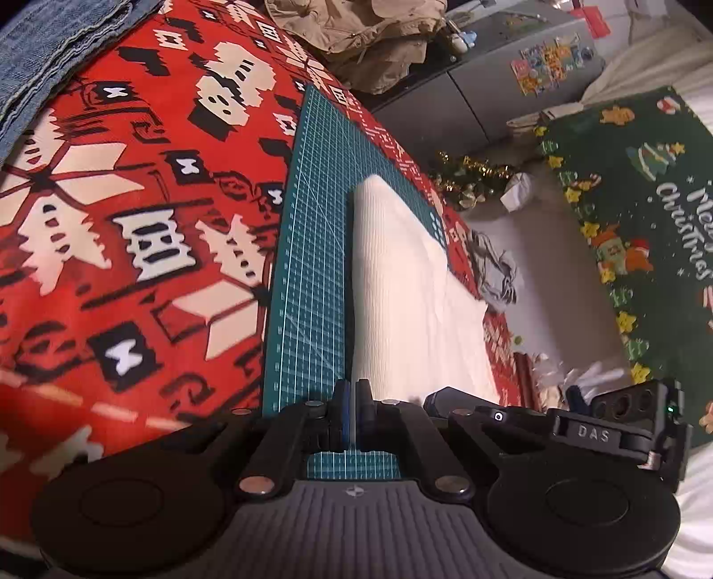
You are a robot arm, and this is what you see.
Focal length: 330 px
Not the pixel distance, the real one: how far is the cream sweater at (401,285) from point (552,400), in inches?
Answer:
about 33.1 in
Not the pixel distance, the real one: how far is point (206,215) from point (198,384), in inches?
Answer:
about 3.4 in
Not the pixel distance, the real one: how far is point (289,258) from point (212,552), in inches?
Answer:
about 6.8 in
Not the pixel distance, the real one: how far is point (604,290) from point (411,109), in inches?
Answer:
about 47.3 in
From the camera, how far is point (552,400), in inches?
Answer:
about 32.3 in
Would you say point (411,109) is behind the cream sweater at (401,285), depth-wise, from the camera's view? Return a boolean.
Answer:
true
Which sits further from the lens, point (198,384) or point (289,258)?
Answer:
point (289,258)
